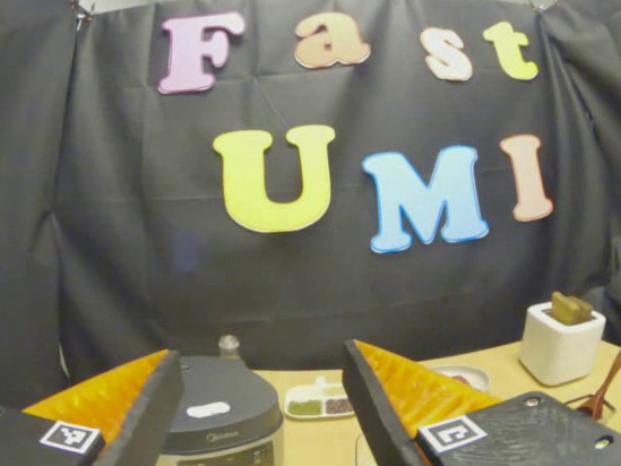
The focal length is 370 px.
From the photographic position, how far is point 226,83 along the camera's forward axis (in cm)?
106.6

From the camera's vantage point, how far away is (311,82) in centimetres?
108.5

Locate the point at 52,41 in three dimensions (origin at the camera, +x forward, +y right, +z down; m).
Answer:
(0.881, -0.934, -0.754)

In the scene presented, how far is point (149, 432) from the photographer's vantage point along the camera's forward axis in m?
0.10

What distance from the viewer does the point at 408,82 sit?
110.6 centimetres

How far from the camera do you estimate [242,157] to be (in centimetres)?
104.0

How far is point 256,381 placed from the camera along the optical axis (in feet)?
1.58

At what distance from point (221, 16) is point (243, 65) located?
0.920 feet

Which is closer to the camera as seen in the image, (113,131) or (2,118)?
(2,118)

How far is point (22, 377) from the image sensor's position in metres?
0.72

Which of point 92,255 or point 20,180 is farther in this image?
point 92,255

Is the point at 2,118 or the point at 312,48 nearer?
the point at 2,118

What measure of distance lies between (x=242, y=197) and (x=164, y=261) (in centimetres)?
32.4

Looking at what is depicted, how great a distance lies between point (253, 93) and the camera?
3.510 feet

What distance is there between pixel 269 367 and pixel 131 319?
45.2cm

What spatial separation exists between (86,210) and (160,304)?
0.41m

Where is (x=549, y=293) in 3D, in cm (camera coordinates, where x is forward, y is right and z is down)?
(107.7, 85.1, 28.8)
